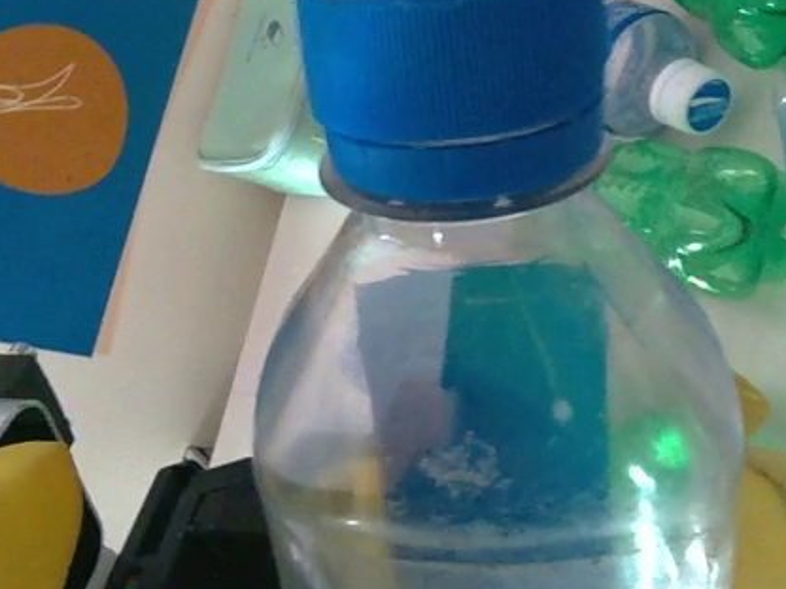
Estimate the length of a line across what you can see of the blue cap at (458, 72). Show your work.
True size ~ 3.0 cm
Edges: (306, 91), (606, 55)
Size in pixels = sqrt((606 - 306)**2 + (91 - 55)**2) = 302 px
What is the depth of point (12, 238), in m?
0.691
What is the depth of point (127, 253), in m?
0.745
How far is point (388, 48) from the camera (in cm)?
6.7
